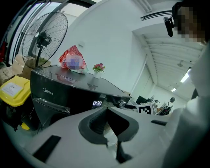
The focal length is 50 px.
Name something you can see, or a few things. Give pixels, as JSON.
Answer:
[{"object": "machine", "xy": [59, 88]}]

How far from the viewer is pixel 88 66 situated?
2.766ft

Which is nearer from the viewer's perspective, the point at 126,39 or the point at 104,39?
the point at 104,39

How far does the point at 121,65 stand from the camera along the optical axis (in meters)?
1.140

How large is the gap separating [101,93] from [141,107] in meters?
0.184

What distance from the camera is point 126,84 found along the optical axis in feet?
4.855

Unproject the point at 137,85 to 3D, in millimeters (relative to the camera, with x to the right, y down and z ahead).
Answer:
(1480, 137, 2064)

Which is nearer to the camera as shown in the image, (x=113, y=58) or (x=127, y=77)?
(x=113, y=58)

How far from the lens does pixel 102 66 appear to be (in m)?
0.483

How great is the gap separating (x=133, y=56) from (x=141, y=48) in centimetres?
57.7

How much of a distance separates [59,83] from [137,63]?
1880 millimetres

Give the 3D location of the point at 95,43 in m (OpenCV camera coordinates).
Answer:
(-0.173, -0.709, 0.735)

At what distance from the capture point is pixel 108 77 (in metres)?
1.104

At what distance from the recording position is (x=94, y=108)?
0.676 ft

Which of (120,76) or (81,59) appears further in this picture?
(120,76)

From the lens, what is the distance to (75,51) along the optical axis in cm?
31.9

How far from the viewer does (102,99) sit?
214 millimetres

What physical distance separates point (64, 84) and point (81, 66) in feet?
0.768
